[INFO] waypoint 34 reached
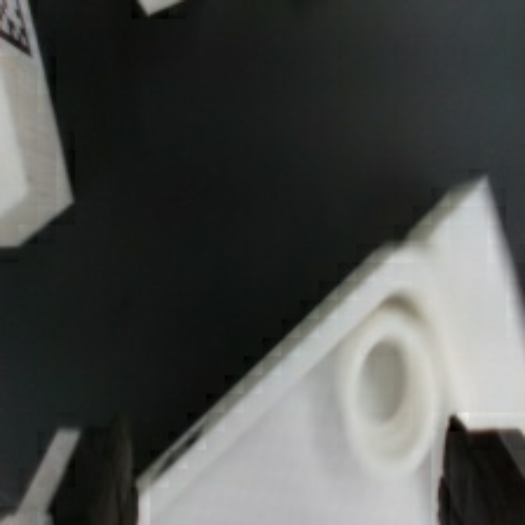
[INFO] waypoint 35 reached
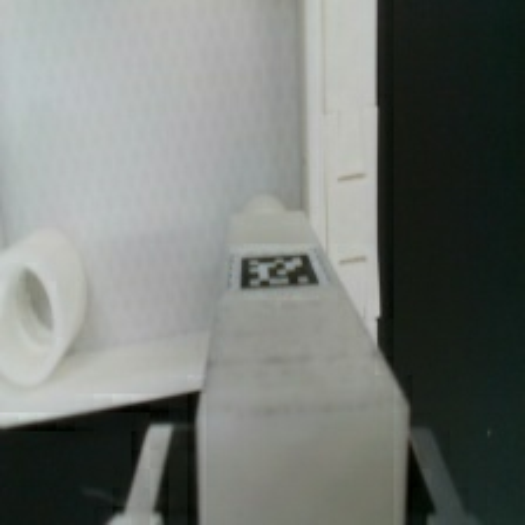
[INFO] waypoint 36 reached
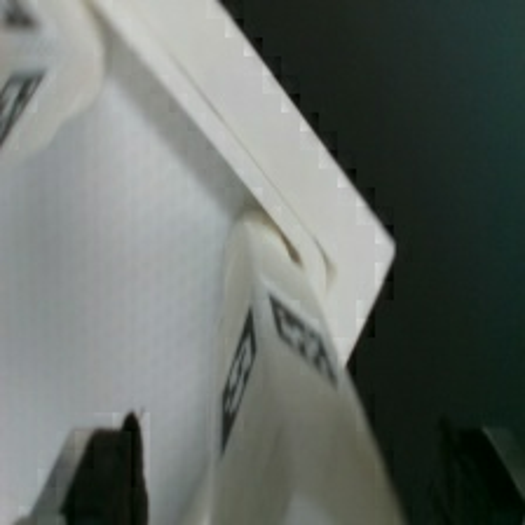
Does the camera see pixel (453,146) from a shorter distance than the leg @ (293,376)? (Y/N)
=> N
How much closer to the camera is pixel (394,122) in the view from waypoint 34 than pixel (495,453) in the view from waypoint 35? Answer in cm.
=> 4.4 cm
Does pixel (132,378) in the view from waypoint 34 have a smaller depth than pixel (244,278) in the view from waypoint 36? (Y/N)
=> N
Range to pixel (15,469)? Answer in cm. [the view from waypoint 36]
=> 19.3 cm
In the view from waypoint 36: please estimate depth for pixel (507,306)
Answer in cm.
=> 22.2 cm
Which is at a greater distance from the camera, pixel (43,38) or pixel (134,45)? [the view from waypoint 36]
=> Pixel (134,45)
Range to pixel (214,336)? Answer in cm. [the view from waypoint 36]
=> 19.5 cm
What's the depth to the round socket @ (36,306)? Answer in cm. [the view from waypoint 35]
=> 17.6 cm
